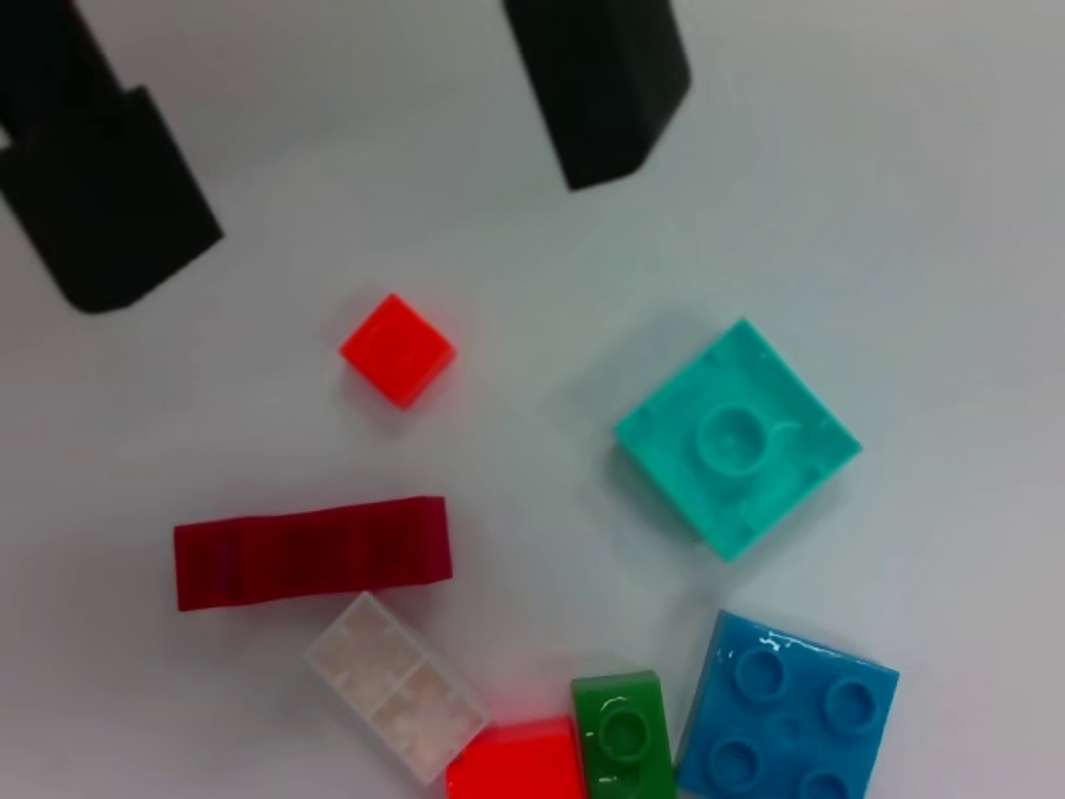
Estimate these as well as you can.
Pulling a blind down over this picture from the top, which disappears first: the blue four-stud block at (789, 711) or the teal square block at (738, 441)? the teal square block
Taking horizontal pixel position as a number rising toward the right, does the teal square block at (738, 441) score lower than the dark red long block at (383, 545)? no
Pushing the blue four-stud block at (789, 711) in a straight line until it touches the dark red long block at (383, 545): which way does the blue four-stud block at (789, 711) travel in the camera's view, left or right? left
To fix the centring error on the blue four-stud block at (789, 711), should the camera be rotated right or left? right
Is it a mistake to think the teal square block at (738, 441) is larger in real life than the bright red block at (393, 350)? no
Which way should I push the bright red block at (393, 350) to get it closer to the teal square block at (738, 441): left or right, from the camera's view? right
